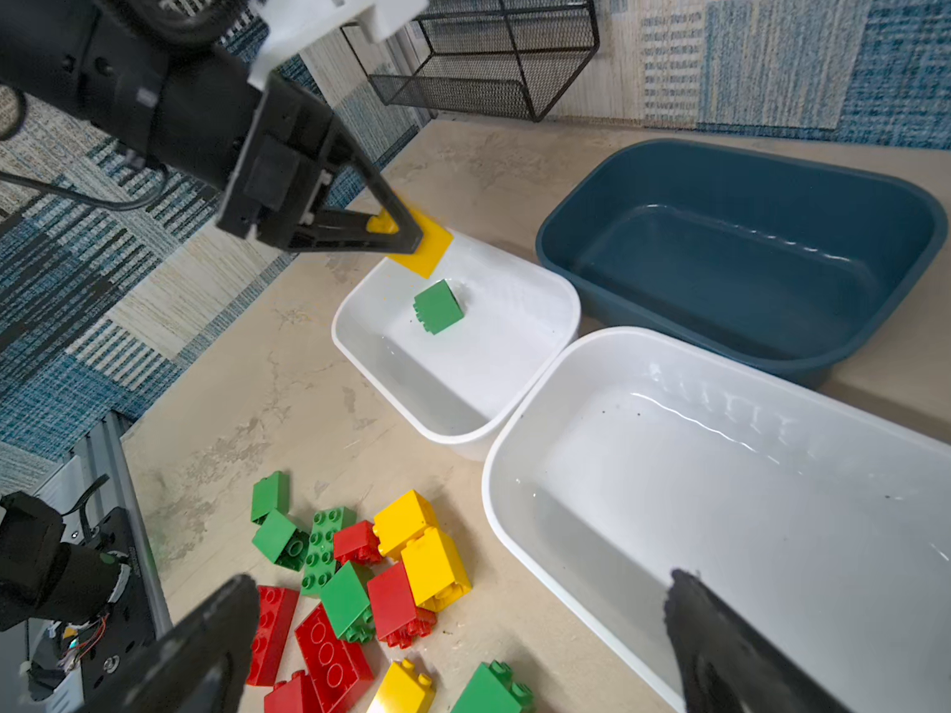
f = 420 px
- To slide the blue tub at [746, 252] away from the centre of the photo, which side of it should I push, left or right?
= left
- Which way should the blue tub at [746, 252] slide to reach the nearer side edge of the photo, left or right?
= right
